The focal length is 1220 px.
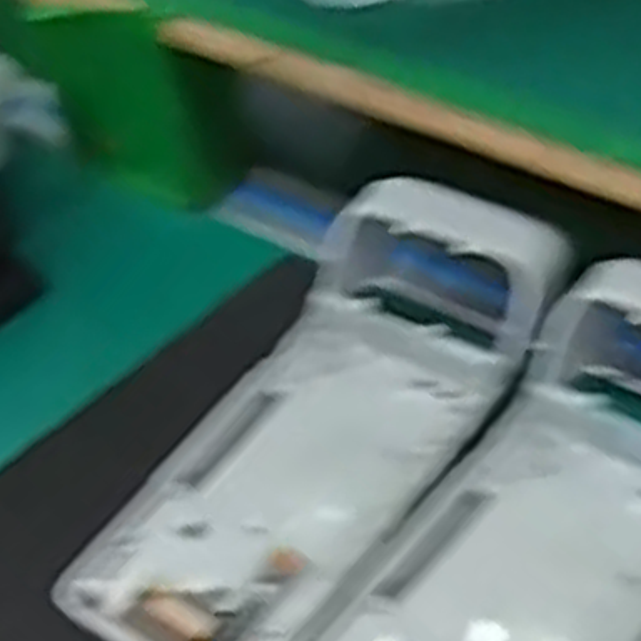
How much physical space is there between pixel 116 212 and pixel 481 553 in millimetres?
271

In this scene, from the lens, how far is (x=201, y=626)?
397 mm

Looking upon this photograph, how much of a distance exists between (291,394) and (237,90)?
0.184 m

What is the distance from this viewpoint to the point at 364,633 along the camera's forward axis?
0.393m

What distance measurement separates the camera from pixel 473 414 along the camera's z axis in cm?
46.1

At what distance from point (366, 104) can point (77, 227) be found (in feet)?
0.614

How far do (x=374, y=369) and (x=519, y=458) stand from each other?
7.0 cm

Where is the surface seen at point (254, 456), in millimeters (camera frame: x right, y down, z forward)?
(-24, 50, 451)

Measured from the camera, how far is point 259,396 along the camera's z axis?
1.550 feet

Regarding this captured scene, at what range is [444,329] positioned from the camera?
0.468 metres

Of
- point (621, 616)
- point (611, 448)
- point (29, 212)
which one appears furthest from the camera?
point (29, 212)

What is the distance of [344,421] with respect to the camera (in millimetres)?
462

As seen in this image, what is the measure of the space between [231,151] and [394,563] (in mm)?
266

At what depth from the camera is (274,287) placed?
0.520 metres

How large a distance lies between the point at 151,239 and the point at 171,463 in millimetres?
175

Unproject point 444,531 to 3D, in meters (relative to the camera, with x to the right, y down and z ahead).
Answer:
(0.042, 0.072, 0.423)

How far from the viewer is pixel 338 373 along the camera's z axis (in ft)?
1.586

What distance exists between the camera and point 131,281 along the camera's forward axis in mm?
570

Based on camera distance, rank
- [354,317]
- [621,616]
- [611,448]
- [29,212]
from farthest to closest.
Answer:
1. [29,212]
2. [354,317]
3. [611,448]
4. [621,616]

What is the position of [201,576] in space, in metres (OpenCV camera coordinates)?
(-0.041, 0.088, 0.414)

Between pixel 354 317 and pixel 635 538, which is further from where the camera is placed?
pixel 354 317

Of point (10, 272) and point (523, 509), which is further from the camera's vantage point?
point (10, 272)

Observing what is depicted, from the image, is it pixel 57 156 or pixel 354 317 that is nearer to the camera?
pixel 354 317
